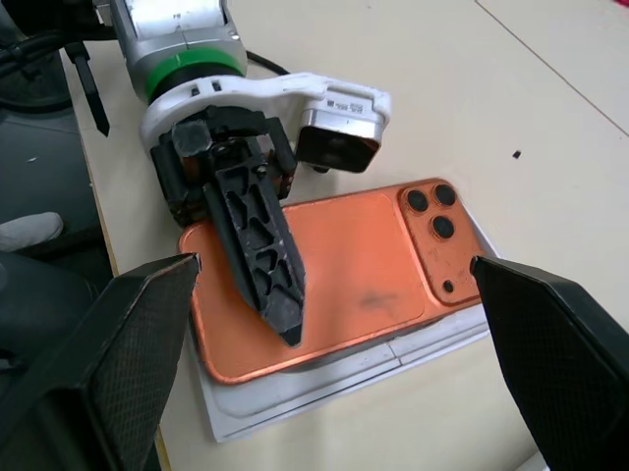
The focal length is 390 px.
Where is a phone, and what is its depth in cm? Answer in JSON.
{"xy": [387, 252], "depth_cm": 19.2}
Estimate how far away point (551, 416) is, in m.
0.068
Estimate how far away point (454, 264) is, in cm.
19.6
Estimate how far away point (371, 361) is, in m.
0.193
